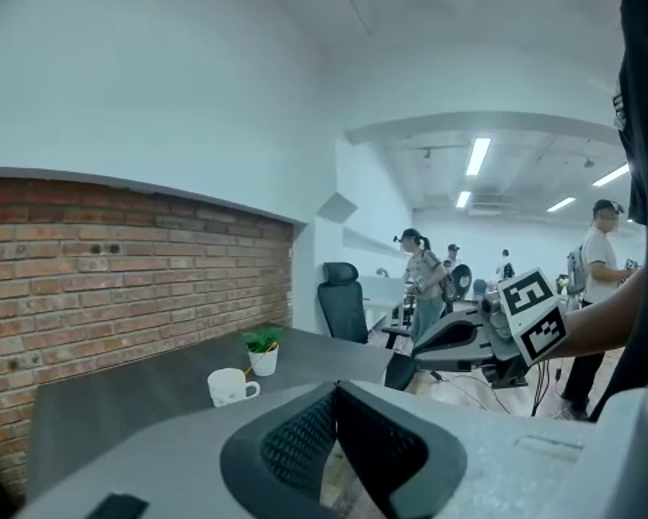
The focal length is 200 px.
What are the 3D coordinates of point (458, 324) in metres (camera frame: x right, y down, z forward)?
(0.188, 0.090, 0.238)

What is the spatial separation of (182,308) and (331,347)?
2.358 ft

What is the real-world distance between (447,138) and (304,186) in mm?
2775

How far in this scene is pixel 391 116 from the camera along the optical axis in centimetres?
122.2

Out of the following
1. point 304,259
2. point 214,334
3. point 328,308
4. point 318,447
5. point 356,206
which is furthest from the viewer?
point 356,206

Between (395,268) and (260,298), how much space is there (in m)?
3.843

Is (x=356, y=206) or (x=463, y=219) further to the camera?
(x=463, y=219)

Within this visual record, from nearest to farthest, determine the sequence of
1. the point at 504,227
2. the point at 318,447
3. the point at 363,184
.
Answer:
1. the point at 318,447
2. the point at 363,184
3. the point at 504,227

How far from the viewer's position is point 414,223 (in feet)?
17.158

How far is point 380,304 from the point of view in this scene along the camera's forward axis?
186.3 cm

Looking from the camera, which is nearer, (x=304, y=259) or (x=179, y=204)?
(x=179, y=204)

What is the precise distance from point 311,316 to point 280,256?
0.479 meters

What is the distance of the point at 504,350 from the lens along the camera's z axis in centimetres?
16.6

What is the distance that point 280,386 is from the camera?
57.7cm

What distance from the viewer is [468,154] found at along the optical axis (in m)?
2.873

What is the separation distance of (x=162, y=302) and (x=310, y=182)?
116.4cm

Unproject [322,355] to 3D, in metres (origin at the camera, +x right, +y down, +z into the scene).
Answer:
(-0.012, 0.416, 0.813)

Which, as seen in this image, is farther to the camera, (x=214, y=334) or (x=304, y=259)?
(x=304, y=259)

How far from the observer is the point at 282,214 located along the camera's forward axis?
1.189 metres

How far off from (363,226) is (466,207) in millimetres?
4050

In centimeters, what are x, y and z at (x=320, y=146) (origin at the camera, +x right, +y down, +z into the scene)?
(-3.1, -82.2, 137.3)

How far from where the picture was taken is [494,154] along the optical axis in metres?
2.722

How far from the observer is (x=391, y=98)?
48.06 inches
